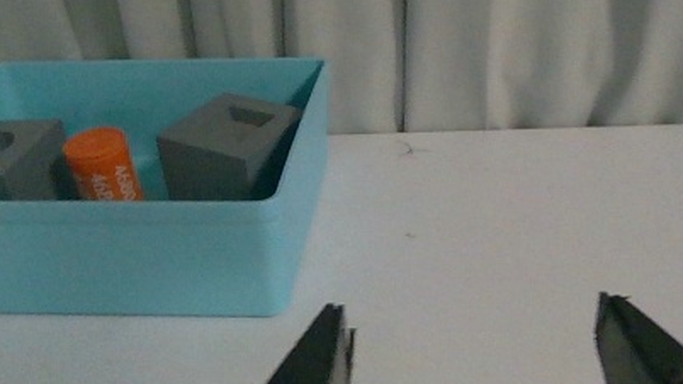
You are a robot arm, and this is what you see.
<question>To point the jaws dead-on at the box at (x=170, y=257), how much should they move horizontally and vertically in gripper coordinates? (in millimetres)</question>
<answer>Left 151 mm / down 205 mm.</answer>
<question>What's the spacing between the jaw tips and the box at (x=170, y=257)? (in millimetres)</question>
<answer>~375 mm.</answer>
